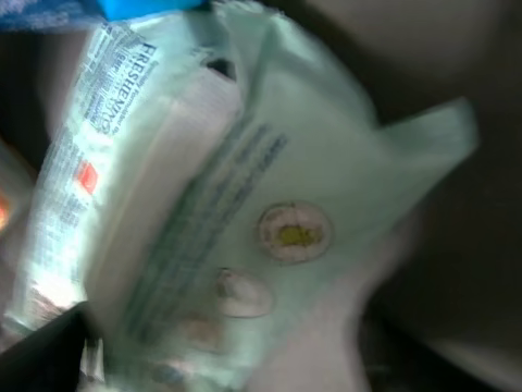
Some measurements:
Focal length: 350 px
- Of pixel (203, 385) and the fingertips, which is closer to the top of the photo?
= the fingertips
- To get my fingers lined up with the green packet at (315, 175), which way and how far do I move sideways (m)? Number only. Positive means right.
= 0.022
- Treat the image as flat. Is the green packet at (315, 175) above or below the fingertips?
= above
